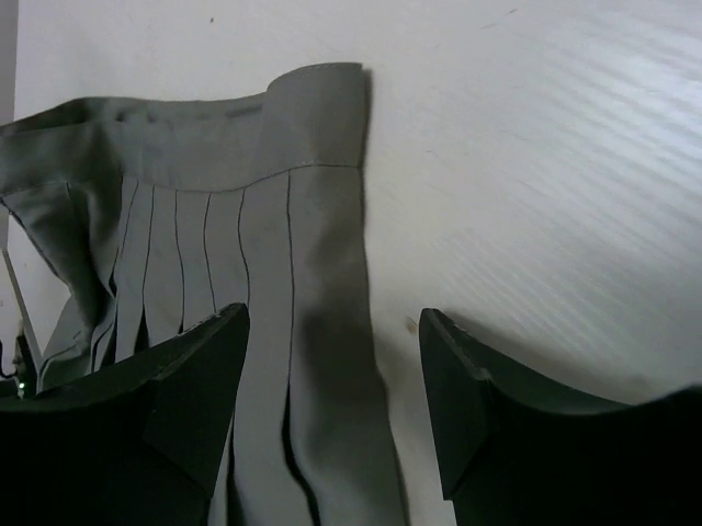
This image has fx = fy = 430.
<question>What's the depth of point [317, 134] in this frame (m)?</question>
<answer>roughly 0.172 metres</answer>
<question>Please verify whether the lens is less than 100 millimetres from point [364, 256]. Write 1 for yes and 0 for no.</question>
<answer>0</answer>
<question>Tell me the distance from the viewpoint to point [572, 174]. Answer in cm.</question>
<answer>roughly 12.1 centimetres</answer>
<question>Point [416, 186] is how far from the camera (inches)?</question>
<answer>roughly 6.2 inches</answer>
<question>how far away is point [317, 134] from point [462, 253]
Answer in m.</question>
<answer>roughly 0.075 metres</answer>
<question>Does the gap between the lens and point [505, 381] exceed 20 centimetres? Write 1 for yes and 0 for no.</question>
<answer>0</answer>
